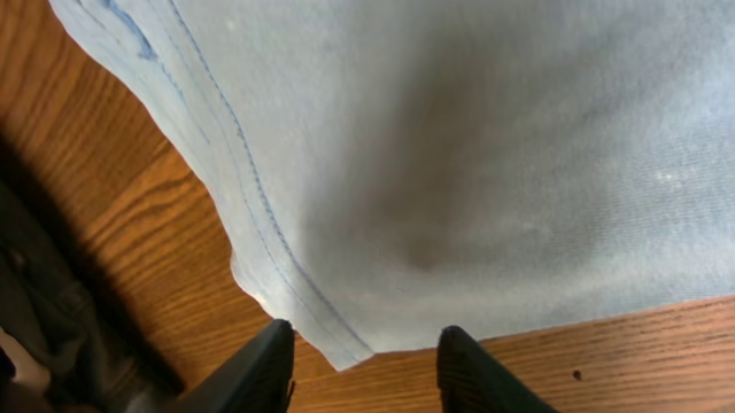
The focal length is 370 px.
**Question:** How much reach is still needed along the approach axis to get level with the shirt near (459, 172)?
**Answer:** 2.6 cm

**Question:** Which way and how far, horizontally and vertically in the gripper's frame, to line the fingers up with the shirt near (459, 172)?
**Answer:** right 2.6 cm; up 3.6 cm

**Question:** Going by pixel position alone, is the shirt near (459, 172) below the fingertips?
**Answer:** no

